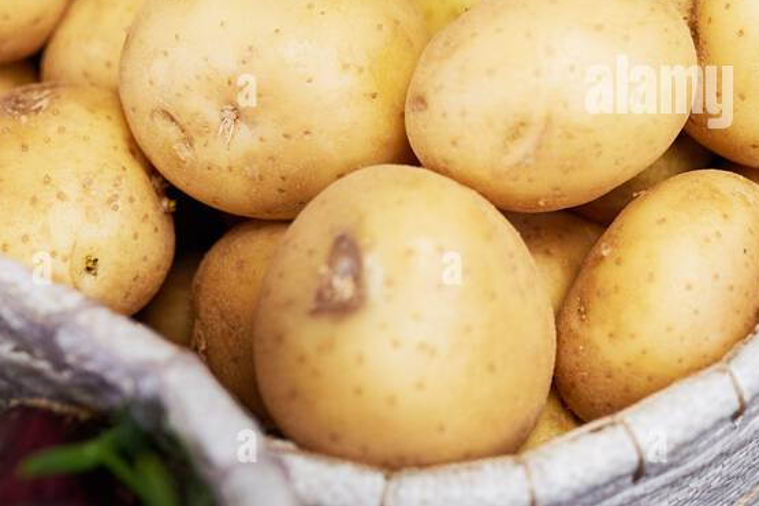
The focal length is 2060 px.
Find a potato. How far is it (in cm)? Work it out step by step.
Location: (272, 74)
Opposite edges: (137, 138), (415, 6)
Size in pixels = sqrt((415 - 137)^2 + (138 - 6)^2) = 308 px
Physical size ≈ 8.5 cm
Depth = focal length * physical size / size in pixels = 2060 * 8.5 / 308 = 56.9 cm
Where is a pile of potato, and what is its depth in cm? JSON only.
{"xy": [412, 67], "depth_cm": 58.8}
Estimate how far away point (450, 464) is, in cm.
52.1
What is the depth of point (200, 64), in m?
0.56
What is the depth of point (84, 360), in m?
0.49
